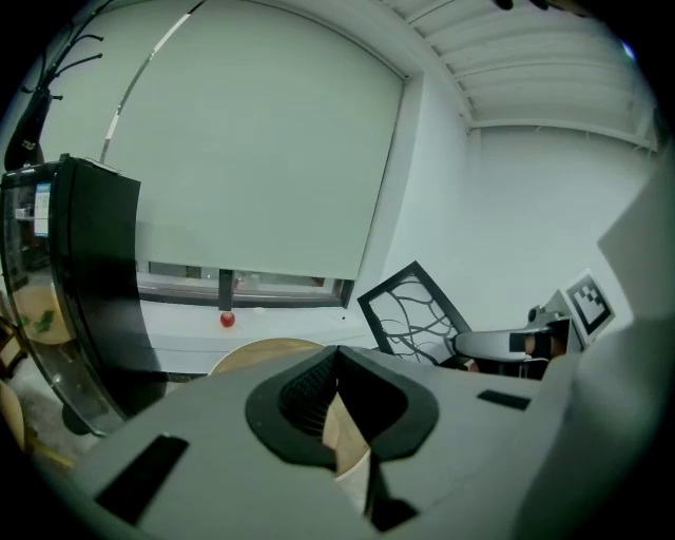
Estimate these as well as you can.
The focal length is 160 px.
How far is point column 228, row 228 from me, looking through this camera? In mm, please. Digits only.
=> 697
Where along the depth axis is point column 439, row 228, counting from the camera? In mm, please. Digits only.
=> 1251
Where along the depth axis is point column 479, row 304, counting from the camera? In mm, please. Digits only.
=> 1225
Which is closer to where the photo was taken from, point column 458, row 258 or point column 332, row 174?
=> point column 332, row 174
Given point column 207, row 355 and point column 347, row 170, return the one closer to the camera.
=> point column 207, row 355
